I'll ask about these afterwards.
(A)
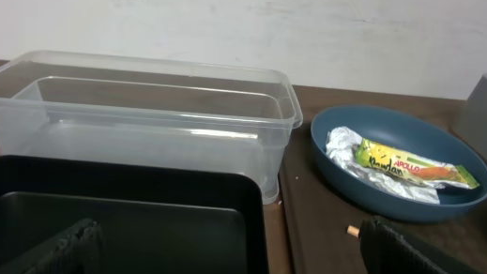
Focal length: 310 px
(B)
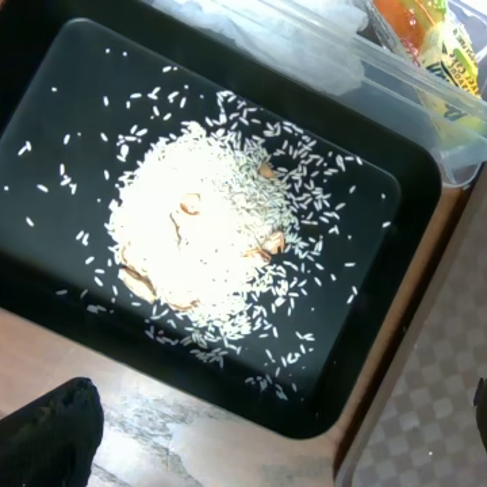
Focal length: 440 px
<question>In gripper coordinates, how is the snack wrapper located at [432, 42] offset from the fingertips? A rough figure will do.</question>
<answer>Right: 10 cm, up: 6 cm, forward: 25 cm.</answer>
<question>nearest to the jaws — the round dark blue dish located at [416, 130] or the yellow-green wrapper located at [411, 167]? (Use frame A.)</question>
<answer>The yellow-green wrapper.</answer>
